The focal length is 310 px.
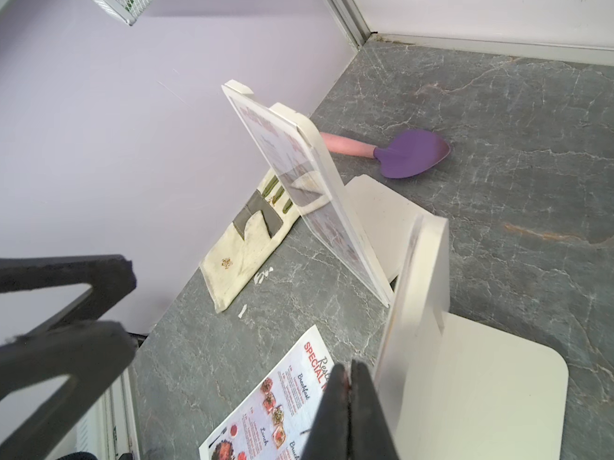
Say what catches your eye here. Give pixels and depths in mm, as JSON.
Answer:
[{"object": "trowel", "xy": [409, 160], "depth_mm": 376}]

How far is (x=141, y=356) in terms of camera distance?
0.592 meters

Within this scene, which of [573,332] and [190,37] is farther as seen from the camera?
[190,37]

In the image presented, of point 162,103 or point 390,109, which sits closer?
point 390,109

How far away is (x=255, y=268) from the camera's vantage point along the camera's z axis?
48.5cm

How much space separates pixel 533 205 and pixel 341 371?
0.928ft

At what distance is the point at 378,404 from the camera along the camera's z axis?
3.04 inches

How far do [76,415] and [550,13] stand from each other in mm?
468

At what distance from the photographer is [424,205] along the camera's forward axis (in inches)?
13.78

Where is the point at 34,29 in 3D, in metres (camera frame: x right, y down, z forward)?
(-0.331, -0.231, 0.413)

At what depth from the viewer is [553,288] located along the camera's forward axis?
24.2cm

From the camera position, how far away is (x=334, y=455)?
0.213ft

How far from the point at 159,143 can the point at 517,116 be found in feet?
1.687

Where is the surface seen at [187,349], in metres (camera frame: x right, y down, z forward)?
(-0.177, 0.168, 0.519)

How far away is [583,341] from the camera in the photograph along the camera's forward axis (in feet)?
0.718

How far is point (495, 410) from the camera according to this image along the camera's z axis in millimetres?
237

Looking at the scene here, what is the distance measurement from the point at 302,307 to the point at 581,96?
1.247 feet

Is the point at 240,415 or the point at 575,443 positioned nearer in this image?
the point at 575,443
